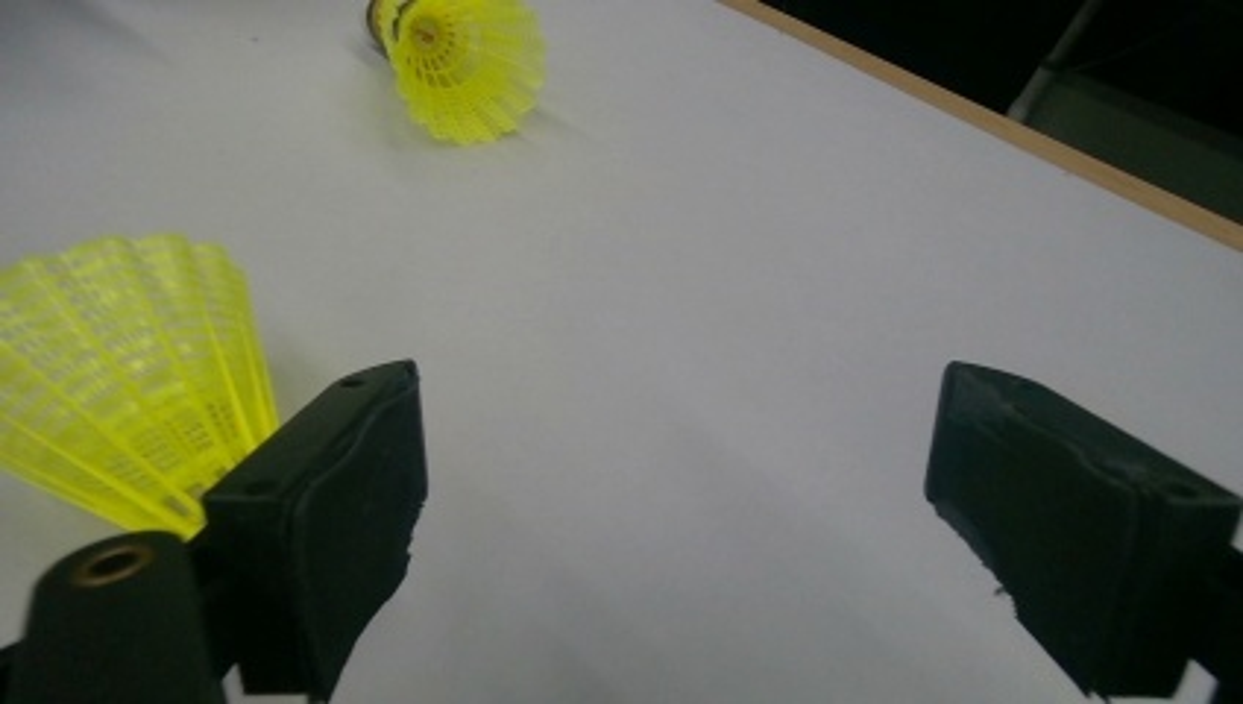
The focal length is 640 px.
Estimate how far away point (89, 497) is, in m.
0.119
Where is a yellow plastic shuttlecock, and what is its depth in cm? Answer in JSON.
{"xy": [464, 45], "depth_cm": 28.1}
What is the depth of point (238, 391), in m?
0.134
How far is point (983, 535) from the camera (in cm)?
8.5
